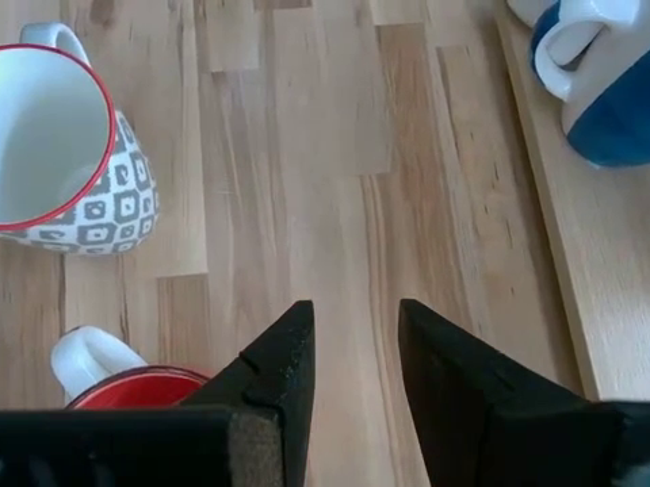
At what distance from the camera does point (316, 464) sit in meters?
0.255

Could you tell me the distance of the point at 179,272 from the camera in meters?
0.275

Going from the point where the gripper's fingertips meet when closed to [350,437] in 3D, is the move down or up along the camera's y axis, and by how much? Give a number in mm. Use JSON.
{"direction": "down", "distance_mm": 96}

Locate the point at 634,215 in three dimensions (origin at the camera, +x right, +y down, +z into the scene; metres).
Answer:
(0.182, -0.016, 0.258)

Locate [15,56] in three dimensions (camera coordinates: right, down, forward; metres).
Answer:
(-0.139, -0.084, 0.194)

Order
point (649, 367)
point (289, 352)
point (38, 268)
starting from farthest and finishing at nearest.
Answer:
1. point (38, 268)
2. point (649, 367)
3. point (289, 352)

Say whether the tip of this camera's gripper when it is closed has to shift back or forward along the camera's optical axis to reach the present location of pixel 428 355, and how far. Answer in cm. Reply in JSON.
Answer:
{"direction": "back", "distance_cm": 2.7}

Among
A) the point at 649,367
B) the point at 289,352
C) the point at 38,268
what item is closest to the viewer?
the point at 289,352

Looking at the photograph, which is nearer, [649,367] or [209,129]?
[649,367]

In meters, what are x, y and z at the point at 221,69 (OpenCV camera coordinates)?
(-0.074, -0.124, 0.310)

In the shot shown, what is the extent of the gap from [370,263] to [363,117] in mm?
105

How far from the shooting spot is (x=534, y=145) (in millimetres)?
270

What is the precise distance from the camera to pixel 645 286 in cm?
24.9

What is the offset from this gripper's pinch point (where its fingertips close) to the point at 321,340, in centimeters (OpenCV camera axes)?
(-1.1, 4.1, 16.2)

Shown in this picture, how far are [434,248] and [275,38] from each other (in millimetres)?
189

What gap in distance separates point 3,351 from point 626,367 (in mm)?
355

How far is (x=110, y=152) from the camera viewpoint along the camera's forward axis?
19.3 centimetres

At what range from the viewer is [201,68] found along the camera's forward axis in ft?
1.015

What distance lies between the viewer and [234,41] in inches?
12.46

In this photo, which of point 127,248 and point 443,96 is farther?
point 443,96

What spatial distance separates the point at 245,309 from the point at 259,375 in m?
0.210

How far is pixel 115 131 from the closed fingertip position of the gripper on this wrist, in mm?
151

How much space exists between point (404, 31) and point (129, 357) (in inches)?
11.40

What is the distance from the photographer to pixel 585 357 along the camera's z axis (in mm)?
241

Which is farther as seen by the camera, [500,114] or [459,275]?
[500,114]

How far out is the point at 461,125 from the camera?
314 millimetres

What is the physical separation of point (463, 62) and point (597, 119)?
0.417 feet
